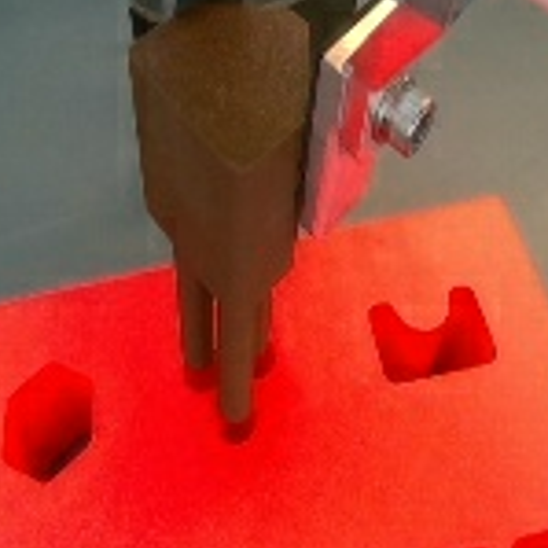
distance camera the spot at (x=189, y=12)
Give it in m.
0.134 m
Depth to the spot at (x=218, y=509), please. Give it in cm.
18.9 cm
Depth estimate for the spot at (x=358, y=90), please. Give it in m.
0.108 m
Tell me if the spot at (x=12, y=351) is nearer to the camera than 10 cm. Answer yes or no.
no
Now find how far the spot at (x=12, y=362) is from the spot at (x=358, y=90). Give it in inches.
6.5 in
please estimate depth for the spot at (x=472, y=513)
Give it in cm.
18.9 cm
